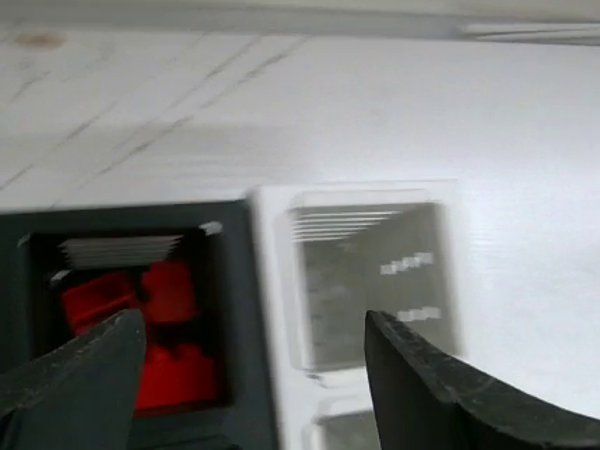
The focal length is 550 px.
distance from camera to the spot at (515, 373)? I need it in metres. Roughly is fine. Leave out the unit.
0.41

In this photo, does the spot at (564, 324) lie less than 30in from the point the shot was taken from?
Yes

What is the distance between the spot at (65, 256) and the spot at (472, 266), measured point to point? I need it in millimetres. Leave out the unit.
191

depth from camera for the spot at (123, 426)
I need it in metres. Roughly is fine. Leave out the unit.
0.13

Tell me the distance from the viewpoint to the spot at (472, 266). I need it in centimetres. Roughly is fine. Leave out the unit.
27

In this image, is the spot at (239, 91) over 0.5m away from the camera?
No

